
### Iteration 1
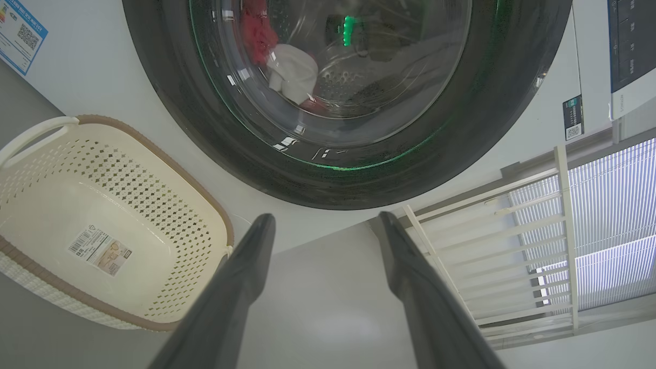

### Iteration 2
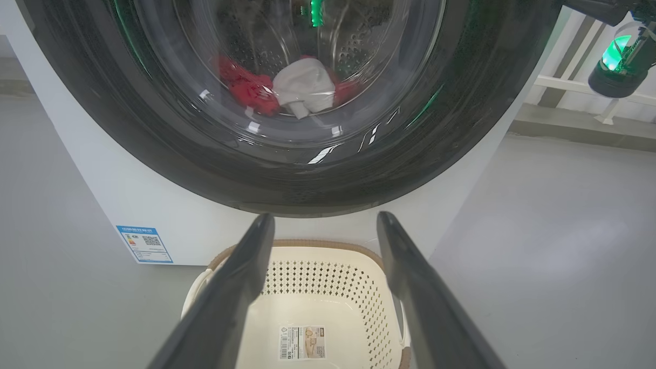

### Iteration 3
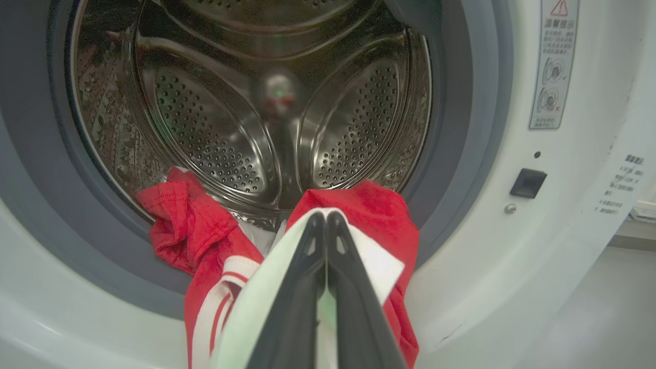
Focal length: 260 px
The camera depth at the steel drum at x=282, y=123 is 493 mm.
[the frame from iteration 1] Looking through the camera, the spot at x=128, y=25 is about 296 mm away.
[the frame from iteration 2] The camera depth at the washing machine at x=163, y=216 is 414 mm.
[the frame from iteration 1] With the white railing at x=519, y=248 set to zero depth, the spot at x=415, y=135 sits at -1415 mm.
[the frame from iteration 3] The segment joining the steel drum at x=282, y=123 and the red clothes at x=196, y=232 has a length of 314 mm.
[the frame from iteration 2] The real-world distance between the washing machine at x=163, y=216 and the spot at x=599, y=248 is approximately 1085 mm.
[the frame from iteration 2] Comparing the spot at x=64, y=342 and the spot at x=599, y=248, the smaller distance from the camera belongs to the spot at x=64, y=342.
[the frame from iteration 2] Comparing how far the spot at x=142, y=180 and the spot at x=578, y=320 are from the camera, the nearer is the spot at x=142, y=180.
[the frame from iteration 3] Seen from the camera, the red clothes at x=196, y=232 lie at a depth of 221 mm.
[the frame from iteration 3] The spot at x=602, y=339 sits 662 mm from the camera.
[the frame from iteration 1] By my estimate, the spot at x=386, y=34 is 399 mm from the camera.
